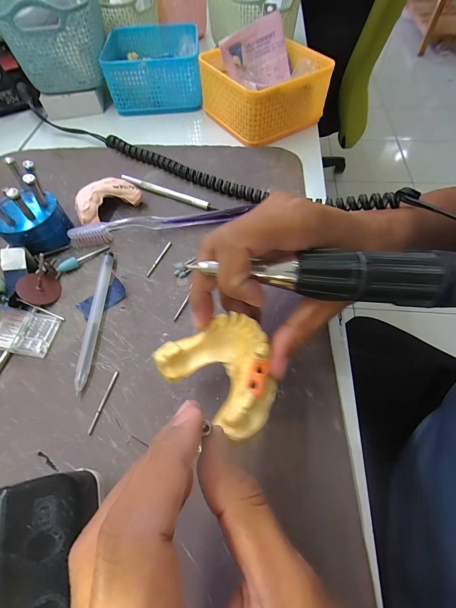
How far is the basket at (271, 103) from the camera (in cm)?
37.9
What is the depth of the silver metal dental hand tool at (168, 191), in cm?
31.6
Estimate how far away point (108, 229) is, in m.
0.277
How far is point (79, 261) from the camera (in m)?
0.266
